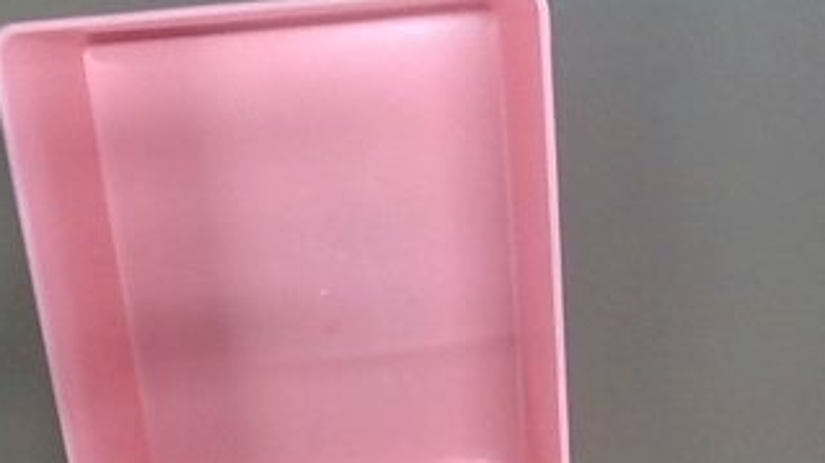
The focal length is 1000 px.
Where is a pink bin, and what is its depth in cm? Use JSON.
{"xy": [288, 200], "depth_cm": 54.6}
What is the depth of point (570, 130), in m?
0.541
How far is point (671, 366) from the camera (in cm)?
58.0
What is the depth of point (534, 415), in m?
0.558
